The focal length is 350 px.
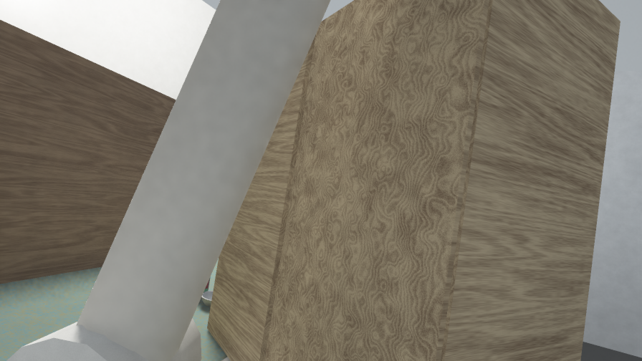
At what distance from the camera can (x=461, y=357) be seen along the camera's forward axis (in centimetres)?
29.8

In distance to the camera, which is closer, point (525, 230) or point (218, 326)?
point (525, 230)

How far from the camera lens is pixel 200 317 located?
0.795 meters

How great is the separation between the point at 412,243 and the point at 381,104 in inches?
6.25

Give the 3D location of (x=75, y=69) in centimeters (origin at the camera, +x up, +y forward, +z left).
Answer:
(28.5, 91.2, 63.1)

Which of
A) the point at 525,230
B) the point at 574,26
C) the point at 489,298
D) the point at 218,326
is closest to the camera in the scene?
the point at 489,298

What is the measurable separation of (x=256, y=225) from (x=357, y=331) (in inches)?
11.58

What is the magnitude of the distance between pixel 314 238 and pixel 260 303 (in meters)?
0.168

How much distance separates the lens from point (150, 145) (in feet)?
3.904

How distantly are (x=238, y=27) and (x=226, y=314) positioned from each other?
0.549 meters

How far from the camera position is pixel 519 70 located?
12.80 inches

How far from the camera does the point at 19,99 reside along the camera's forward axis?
2.624 feet

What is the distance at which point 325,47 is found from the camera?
525 millimetres

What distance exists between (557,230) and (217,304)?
1.957ft

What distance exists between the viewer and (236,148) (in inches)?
10.75

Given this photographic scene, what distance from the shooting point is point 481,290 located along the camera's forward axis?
30.9cm

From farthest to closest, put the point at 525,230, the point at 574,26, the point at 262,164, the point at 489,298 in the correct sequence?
the point at 262,164 > the point at 574,26 > the point at 525,230 > the point at 489,298

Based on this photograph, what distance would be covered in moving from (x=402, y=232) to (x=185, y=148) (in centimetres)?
20.7

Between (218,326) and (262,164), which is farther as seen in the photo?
(218,326)

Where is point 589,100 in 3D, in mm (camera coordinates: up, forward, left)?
(90, 400, -302)

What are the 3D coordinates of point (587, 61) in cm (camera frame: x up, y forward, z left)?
(13.1, 39.3, -29.5)

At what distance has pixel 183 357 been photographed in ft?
1.035

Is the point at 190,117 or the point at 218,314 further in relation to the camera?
the point at 218,314
